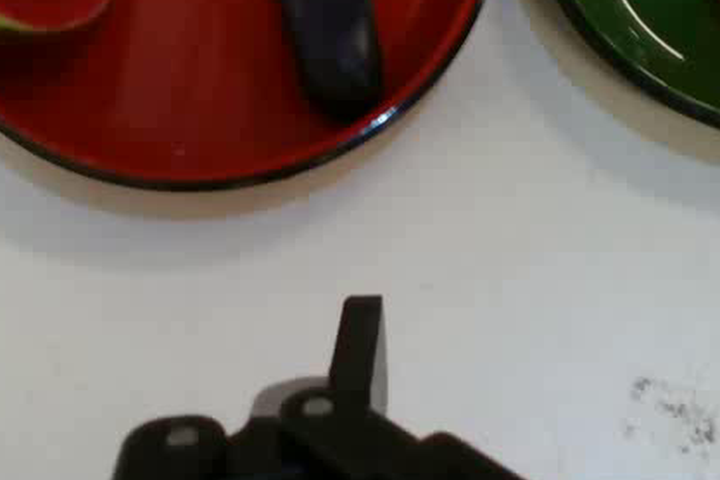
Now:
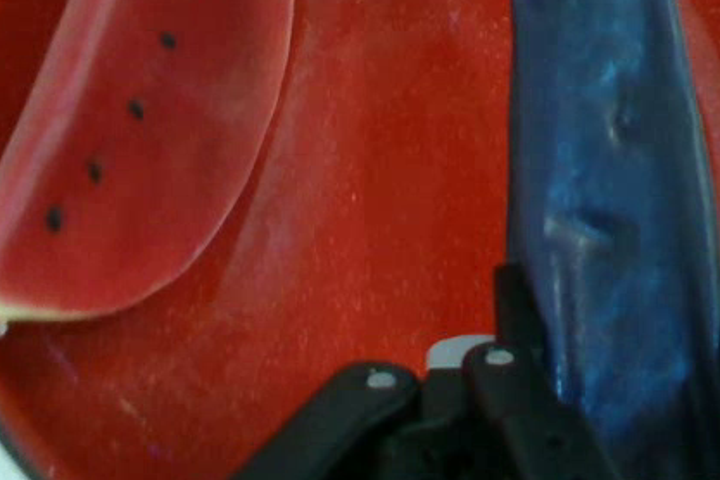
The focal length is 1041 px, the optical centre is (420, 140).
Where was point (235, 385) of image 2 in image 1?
[138, 95]
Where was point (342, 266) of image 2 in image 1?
[195, 16]
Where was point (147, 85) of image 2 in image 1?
out of view
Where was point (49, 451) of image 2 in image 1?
[23, 123]
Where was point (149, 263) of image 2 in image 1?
[63, 4]
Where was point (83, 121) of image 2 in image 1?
out of view
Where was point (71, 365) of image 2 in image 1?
[31, 96]
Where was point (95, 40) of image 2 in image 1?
out of view
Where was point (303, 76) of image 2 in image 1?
out of view
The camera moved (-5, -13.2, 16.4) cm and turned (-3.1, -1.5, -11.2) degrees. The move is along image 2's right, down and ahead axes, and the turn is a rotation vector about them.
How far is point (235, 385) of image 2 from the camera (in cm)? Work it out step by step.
Match in image 1: (138, 95)
Lens distortion: small
Corrected for the turn = (138, 95) rotated by (3.1, 1.5, 11.2) degrees = (185, -12)
Shift in y = -12 - 385 = -397 px
Pixels from centre = -12 - 140 = -152 px
Depth = (focal length × move down - pixels from centre × move ahead) / shift = (1041 × (-13.2) - (-152) × 16.4) / (-397) = (-13741.2 - (-2492.8)) / (-397) = -11248.4 / (-397) = 28.3 cm
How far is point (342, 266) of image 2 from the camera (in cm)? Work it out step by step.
Match in image 1: (195, 16)
Lens distortion: small
Corrected for the turn = (195, 16) rotated by (3.1, 1.5, 11.2) degrees = (255, -79)
Shift in y = -79 - 266 = -345 px
Pixels from centre = -79 - 140 = -219 px
Depth = (focal length × move down - pixels from centre × move ahead) / shift = (1041 × (-13.2) - (-219) × 16.4) / (-345) = (-13741.2 - (-3591.6)) / (-345) = -10149.6 / (-345) = 29.4 cm
